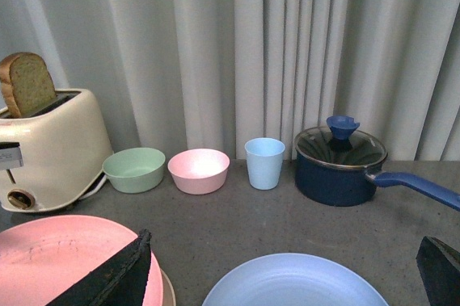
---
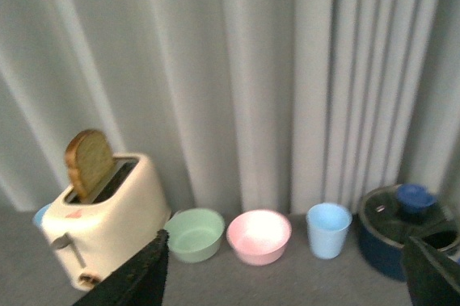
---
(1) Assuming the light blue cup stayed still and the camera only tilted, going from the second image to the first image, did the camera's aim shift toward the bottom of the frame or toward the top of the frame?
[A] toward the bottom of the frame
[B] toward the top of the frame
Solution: A
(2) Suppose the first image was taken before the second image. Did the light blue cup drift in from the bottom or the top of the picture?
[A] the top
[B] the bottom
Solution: A
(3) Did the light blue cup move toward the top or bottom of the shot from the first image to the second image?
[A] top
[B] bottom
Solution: B
